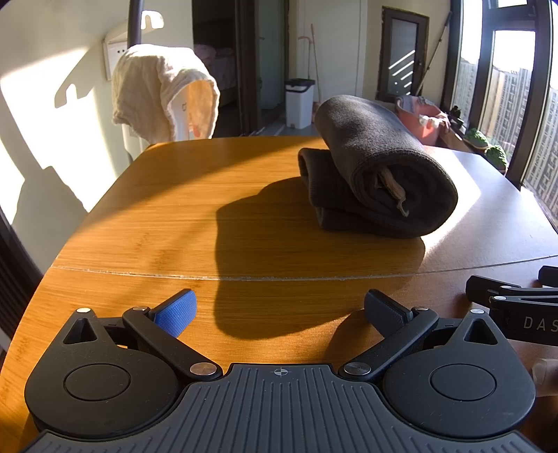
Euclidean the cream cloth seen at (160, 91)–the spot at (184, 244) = 29.2 cm
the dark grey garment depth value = 16.8 cm
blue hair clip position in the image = not found
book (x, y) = not in frame
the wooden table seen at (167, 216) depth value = 22.5 cm
